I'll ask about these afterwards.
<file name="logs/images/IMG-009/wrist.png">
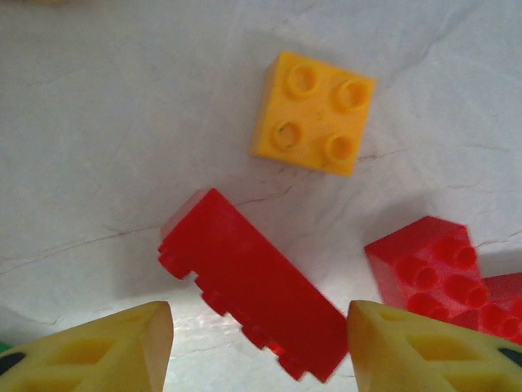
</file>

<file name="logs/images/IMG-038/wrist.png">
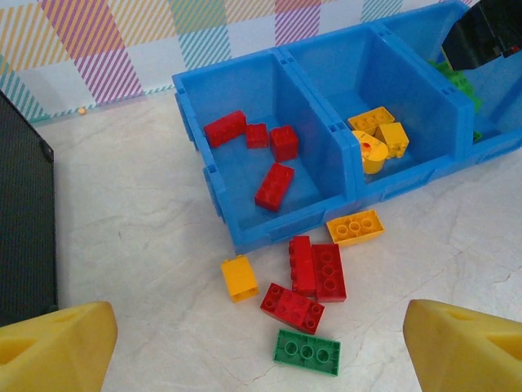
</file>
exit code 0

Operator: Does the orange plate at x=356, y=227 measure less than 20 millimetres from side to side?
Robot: No.
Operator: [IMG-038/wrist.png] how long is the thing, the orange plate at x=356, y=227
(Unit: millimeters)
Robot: 65
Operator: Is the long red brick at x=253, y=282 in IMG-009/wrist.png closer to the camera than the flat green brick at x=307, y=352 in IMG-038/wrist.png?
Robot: Yes.
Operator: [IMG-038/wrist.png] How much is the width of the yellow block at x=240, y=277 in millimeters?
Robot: 34
